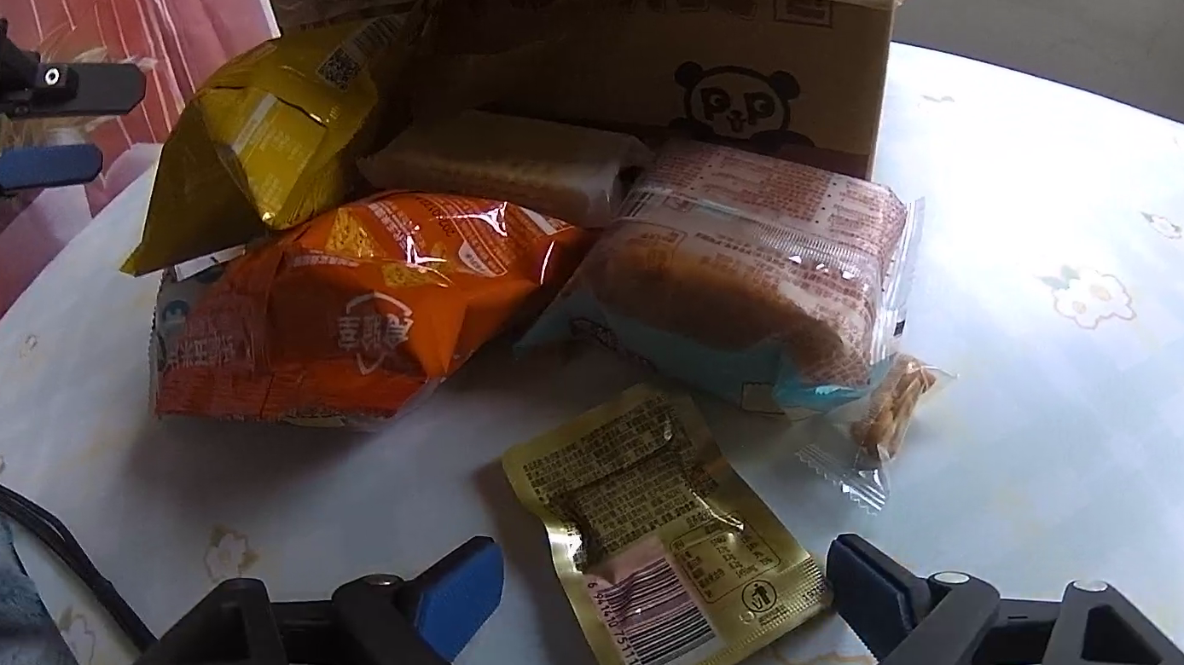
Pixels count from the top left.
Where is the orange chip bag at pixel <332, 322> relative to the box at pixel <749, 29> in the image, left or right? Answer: left
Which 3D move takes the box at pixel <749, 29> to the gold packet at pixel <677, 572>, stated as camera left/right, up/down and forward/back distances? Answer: left by 1.0 in / down by 6.7 in / back by 1.7 in
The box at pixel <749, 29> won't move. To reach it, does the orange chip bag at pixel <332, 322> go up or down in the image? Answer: up
